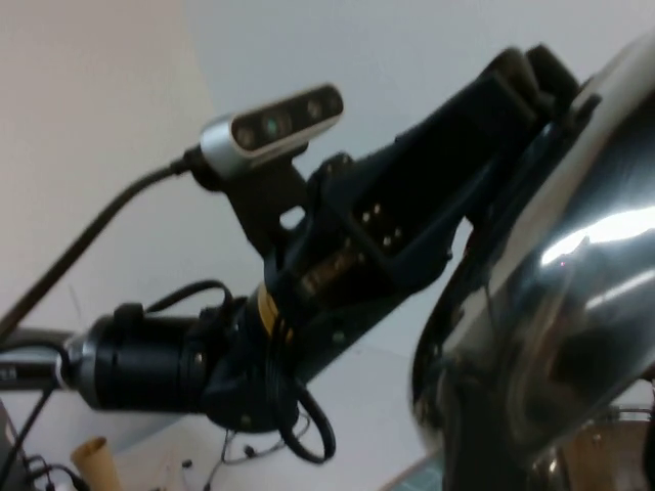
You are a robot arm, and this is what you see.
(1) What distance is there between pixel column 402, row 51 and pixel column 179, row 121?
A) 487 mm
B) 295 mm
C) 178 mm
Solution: A)
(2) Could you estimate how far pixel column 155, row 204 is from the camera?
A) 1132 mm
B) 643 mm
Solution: A)
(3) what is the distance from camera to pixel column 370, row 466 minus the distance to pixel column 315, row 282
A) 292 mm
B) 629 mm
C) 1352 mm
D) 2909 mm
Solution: B)
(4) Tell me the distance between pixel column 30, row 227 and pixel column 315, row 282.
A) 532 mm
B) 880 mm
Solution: B)
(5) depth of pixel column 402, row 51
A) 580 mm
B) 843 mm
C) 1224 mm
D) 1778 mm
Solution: B)
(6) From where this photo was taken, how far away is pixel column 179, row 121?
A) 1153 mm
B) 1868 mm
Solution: A)
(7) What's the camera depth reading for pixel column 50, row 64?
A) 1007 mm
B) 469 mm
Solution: A)
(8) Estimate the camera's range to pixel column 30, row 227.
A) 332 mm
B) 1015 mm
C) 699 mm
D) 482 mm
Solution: B)
